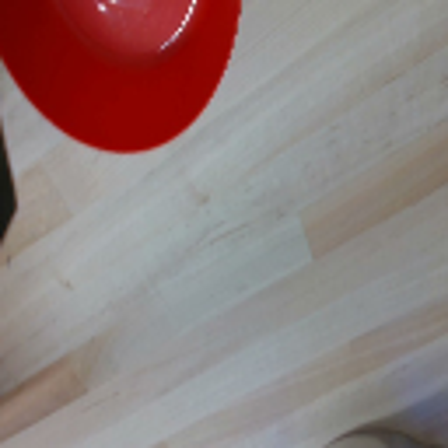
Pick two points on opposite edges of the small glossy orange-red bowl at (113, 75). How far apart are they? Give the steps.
Real span ≈ 9.6 cm
Edge pixels: (15, 77), (218, 77)
Apparent span = 218 − 15 = 203 px
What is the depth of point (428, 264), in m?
0.31
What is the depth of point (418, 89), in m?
0.26
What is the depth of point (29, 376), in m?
0.34
